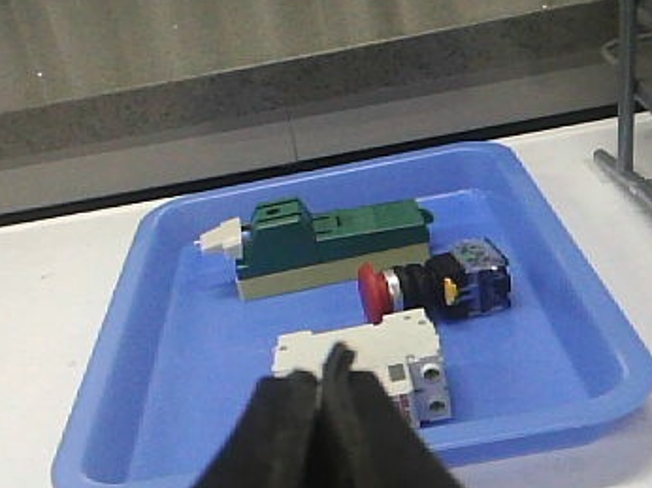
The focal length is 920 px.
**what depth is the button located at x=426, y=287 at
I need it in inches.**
It's about 19.2in away.

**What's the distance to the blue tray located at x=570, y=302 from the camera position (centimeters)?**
Maybe 45.6cm.

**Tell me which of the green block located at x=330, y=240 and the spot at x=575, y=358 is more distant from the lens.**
The green block located at x=330, y=240 lies farther out.

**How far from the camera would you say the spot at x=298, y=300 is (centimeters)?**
About 55.0cm from the camera.

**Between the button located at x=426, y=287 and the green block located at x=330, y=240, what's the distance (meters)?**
~0.083m

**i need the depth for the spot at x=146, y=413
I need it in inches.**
Close to 18.6in.

